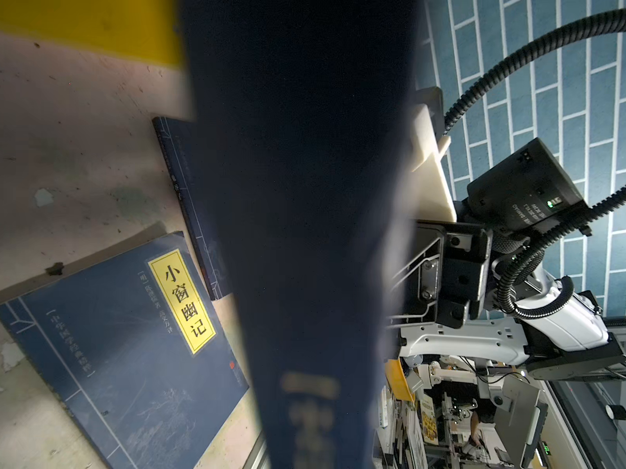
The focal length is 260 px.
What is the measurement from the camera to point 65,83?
0.208 metres

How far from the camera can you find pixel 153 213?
0.247m

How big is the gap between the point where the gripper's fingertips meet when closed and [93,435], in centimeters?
18.1

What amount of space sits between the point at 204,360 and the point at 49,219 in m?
0.158

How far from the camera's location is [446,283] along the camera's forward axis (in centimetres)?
17.1

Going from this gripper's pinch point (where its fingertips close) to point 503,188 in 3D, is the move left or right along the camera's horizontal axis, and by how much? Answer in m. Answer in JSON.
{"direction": "right", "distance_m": 0.157}

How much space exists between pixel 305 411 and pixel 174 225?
229mm

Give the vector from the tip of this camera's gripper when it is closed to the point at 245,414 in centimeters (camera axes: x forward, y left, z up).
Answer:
(20.6, 8.1, -14.0)

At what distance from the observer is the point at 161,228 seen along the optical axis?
0.824ft

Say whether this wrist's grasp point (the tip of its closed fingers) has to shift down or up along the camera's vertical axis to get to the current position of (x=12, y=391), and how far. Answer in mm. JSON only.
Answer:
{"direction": "down", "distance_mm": 28}

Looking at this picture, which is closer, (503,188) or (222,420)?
(503,188)

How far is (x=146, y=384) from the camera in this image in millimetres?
204

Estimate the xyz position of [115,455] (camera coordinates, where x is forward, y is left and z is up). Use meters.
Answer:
(0.177, 0.137, -0.143)

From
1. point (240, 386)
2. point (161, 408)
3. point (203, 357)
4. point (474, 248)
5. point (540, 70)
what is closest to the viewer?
point (474, 248)

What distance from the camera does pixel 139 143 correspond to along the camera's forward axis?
9.79 inches

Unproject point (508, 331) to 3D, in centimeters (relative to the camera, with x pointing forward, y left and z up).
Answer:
(41.4, -32.2, -14.9)

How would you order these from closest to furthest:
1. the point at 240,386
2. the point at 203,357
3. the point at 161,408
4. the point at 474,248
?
the point at 474,248, the point at 161,408, the point at 203,357, the point at 240,386

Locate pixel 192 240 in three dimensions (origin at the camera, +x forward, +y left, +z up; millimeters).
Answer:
(274, 123, -6)

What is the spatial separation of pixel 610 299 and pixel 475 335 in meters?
0.494

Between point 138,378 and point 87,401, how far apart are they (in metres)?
0.032

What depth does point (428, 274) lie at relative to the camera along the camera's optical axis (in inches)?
6.26

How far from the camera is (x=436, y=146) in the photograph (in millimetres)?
149

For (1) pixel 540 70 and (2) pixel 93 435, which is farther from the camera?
(1) pixel 540 70

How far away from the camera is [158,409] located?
20.7cm

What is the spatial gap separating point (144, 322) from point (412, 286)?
0.206 m

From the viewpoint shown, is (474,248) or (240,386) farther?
(240,386)

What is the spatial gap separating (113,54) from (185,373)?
270mm
